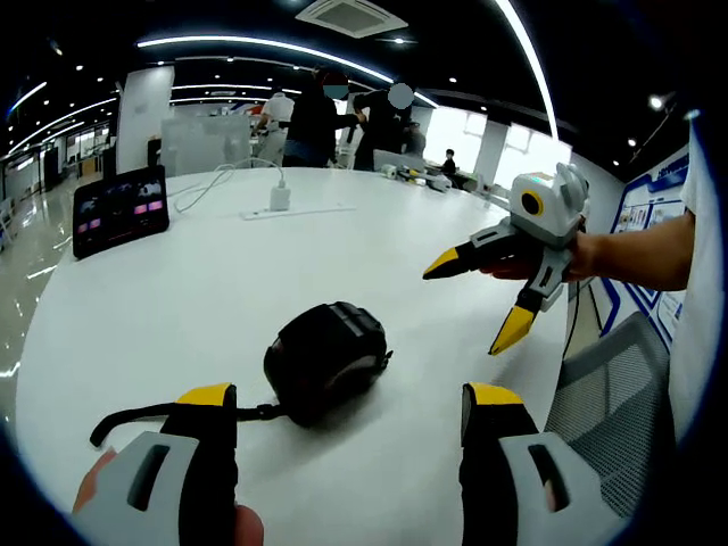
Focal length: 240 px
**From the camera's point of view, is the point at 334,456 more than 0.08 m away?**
Yes.

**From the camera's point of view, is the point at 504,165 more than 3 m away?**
Yes.

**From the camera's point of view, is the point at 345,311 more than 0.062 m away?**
Yes.

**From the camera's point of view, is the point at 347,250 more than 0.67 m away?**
No.

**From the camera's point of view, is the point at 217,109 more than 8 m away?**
No.

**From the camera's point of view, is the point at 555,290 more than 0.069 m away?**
Yes.

